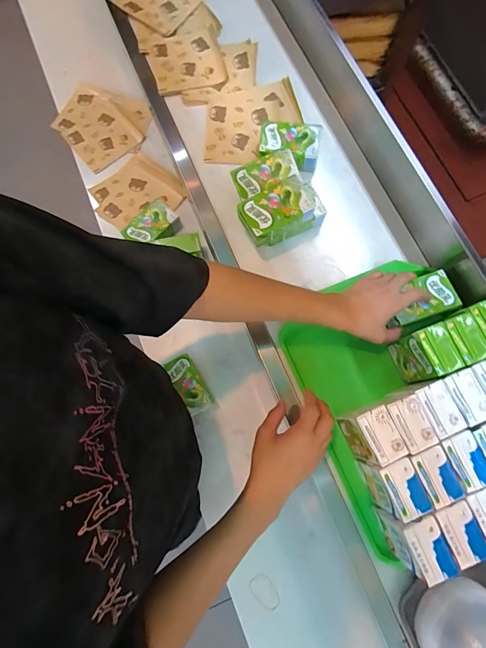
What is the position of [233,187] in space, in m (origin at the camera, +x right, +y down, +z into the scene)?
(-0.018, -0.248, 0.647)

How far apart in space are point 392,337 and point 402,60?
97.9 centimetres

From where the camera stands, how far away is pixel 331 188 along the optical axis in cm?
65.1

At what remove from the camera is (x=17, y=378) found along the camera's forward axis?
0.217 m

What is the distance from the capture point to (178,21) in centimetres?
76.6

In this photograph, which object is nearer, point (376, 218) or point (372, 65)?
point (376, 218)

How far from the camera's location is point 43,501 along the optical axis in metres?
0.228

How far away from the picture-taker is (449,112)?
1446mm

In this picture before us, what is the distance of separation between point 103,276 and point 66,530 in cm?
19.0

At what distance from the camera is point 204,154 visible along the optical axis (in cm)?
67.3

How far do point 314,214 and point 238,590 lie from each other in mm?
645

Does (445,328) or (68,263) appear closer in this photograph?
(68,263)

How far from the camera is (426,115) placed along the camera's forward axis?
140.8cm

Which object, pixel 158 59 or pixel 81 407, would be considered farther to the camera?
pixel 158 59

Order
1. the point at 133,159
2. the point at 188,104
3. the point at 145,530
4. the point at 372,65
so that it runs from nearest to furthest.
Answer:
the point at 145,530 < the point at 188,104 < the point at 133,159 < the point at 372,65

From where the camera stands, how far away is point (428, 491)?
0.425 metres

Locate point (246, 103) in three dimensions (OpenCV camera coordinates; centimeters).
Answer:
(0.8, -43.5, 70.2)

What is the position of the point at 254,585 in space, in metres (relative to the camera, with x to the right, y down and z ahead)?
(0.020, 0.444, 0.595)

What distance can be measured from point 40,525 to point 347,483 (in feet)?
1.418

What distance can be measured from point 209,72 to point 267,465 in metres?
0.747

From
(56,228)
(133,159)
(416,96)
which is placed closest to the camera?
(56,228)

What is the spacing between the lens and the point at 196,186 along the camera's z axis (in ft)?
2.561

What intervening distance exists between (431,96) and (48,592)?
177.8 centimetres
